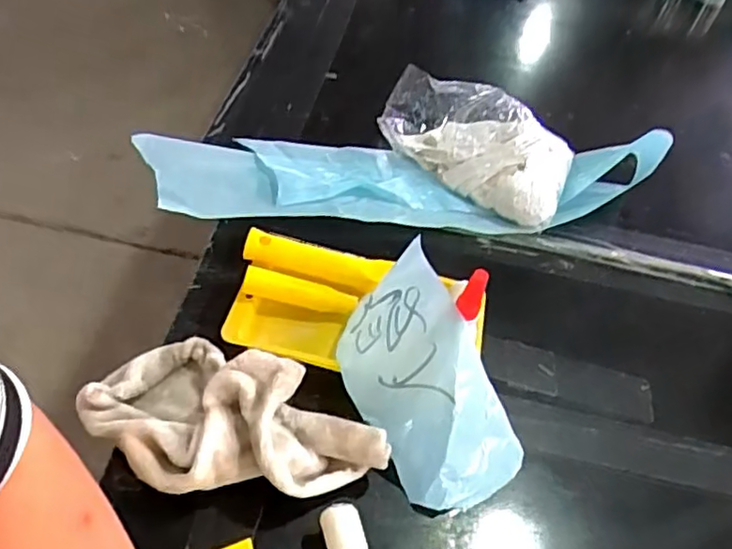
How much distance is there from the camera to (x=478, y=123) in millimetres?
680

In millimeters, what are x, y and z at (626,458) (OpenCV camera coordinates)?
(203, 144, 502)

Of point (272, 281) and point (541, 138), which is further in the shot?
point (541, 138)

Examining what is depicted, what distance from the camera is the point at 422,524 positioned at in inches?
17.52

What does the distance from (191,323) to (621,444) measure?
0.36 meters

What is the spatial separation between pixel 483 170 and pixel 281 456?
1.224 ft

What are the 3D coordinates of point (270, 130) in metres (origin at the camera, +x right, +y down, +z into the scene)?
(-0.102, -0.154, 0.688)

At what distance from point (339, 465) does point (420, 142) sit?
40.7 centimetres

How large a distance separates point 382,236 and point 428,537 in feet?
0.91

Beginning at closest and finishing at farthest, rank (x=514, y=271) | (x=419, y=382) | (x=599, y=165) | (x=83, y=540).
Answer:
(x=83, y=540) < (x=419, y=382) < (x=514, y=271) < (x=599, y=165)

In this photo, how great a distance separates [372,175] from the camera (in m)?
0.66

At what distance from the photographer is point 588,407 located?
530 millimetres

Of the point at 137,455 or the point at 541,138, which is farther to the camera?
the point at 541,138

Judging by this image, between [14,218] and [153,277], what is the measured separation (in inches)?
16.16

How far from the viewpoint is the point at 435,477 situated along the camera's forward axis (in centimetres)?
44.6

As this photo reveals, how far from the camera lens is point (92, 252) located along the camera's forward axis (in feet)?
5.52

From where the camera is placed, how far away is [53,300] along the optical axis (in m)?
1.75

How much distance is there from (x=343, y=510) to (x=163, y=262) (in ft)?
4.39

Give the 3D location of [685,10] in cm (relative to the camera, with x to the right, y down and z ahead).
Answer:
(59.8, -49.4, 119.8)

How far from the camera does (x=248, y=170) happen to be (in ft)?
2.11

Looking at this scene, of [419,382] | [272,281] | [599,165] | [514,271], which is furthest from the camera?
[599,165]

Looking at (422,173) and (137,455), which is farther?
(422,173)

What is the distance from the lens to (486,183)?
0.65 m
